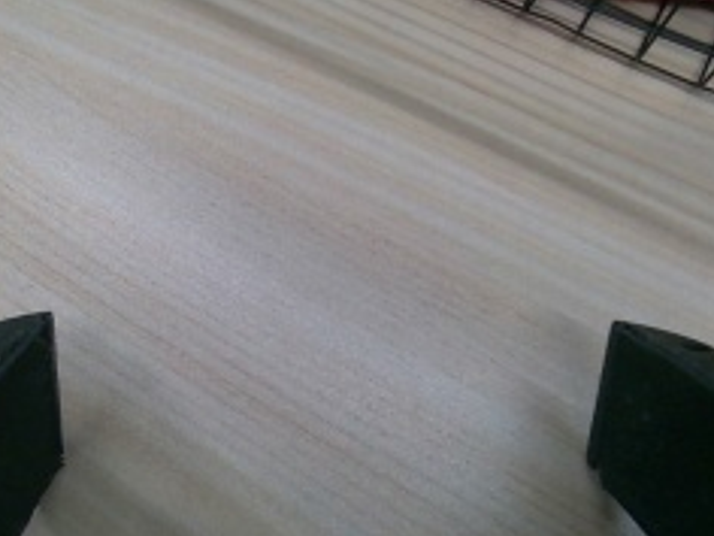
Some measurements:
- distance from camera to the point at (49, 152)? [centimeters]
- 11.9 centimeters.
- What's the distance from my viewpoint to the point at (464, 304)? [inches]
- 4.6 inches.
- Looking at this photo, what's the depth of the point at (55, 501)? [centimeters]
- 9.1 centimeters.
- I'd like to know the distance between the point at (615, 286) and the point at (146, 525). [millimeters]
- 88 millimeters.
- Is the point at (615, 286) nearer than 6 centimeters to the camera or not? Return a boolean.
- False
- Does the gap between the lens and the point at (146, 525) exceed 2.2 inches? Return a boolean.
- True
